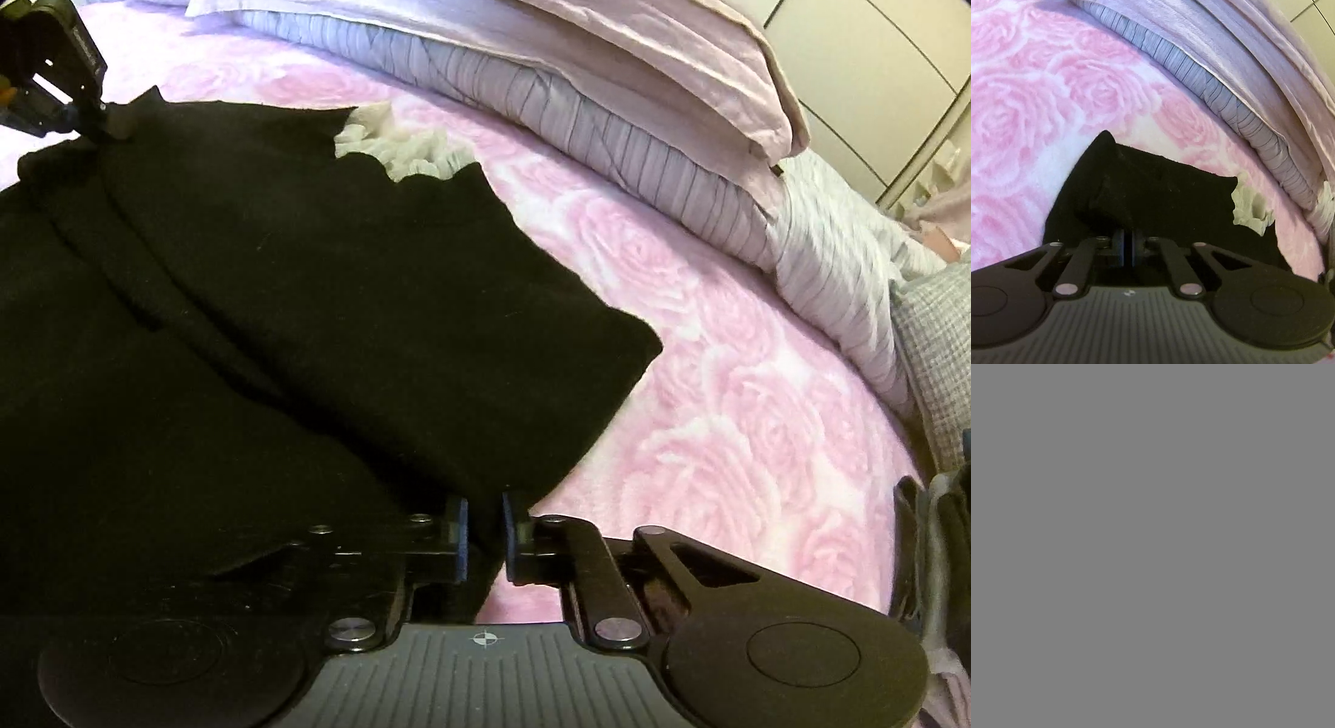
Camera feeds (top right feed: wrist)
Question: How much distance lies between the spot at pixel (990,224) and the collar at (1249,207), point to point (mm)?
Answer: The distance is about 325 millimeters.

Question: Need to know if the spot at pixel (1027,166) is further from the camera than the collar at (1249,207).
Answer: no

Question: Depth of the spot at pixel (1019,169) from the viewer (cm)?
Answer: Roughly 14.5 centimeters from the viewpoint.

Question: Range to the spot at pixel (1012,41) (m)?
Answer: The depth is 0.180 meters.

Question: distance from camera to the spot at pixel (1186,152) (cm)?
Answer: 28.3 centimeters from the camera.

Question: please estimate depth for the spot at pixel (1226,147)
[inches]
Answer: The spot at pixel (1226,147) sits about 14.3 inches away.

